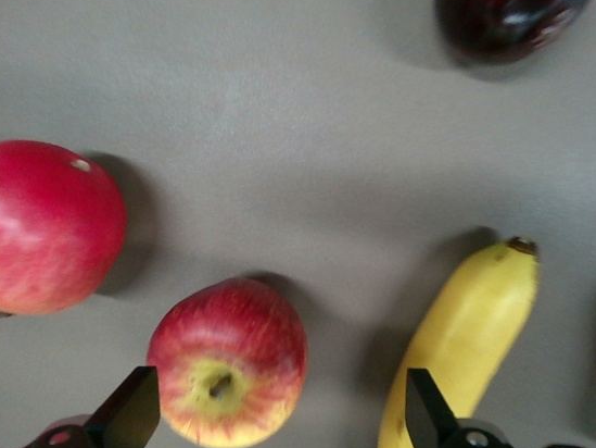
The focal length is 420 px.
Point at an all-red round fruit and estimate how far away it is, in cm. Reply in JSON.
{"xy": [34, 228], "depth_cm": 16.4}
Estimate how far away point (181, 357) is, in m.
0.175
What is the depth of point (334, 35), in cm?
20.7
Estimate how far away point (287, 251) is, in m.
0.228
